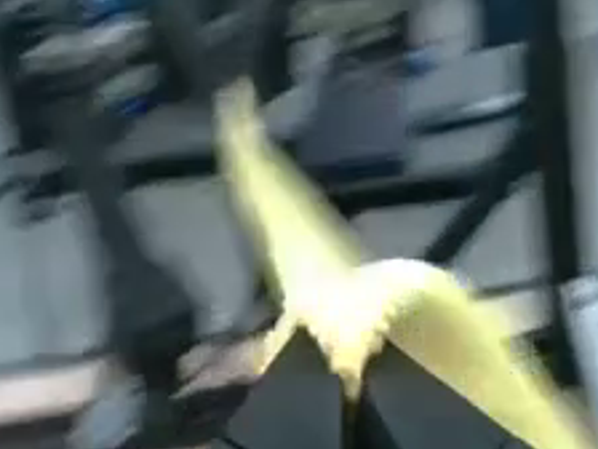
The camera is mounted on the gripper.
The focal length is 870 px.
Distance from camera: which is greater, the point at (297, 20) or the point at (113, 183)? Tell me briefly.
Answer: The point at (113, 183), by depth.
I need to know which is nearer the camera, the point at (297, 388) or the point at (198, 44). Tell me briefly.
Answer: The point at (297, 388).
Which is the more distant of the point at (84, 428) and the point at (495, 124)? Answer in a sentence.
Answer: I think the point at (495, 124).
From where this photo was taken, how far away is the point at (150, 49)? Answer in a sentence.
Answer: It's about 37.9 cm away.
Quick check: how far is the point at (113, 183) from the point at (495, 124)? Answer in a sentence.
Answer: I'd say 67.2 cm.
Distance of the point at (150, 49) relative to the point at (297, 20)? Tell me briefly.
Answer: Looks like 6.8 cm.
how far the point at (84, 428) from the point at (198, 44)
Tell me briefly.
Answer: 53.3 cm or so.
